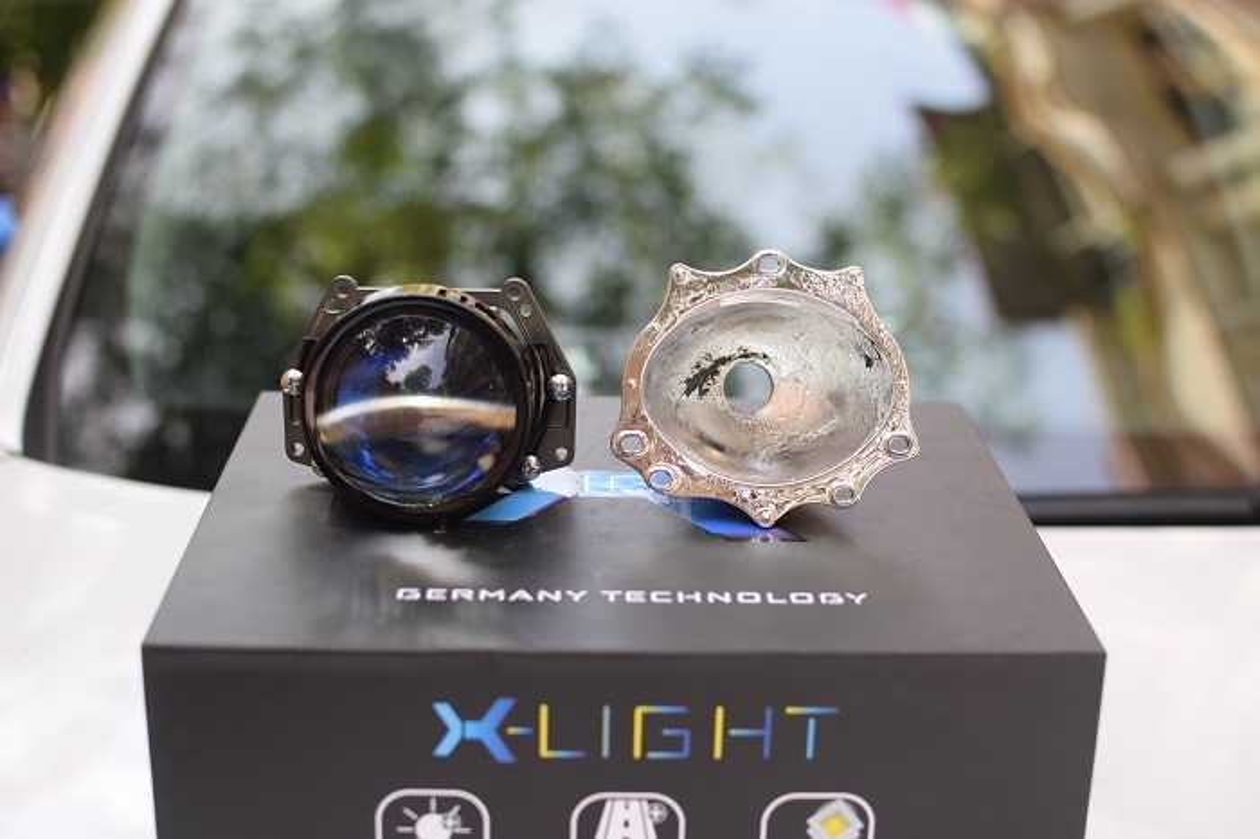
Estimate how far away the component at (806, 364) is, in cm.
66.3
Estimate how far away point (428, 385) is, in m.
0.65
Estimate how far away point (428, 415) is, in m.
0.65
